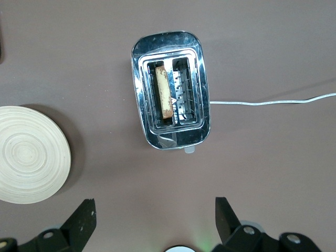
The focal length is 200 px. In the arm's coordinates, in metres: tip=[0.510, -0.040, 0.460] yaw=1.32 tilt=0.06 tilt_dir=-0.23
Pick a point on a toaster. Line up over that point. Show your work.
Toaster: pixel (168, 42)
Spot straight below the gripper: (162, 131)
Error right in the picture: about 0.015 m
Error up in the picture: about 0.184 m
Picture right, in the arm's axes = (cos(yaw), sin(yaw)) = (cos(1.32), sin(1.32)) = (0.248, 0.969)
Picture up, in the arm's axes = (-sin(yaw), cos(yaw)) = (-0.969, 0.248)
Move = error right * picture right + error up * picture up = 0.015 * (0.248, 0.969) + 0.184 * (-0.969, 0.248) = (-0.175, 0.060) m
New position = tip + move = (0.510, -0.040) + (-0.175, 0.060) = (0.335, 0.020) m
Distance to move = sqrt((-0.175)^2 + 0.060^2) = 0.185 m
Lined up before the move (within 0.02 m)? 0.185 >= 0.02, so no
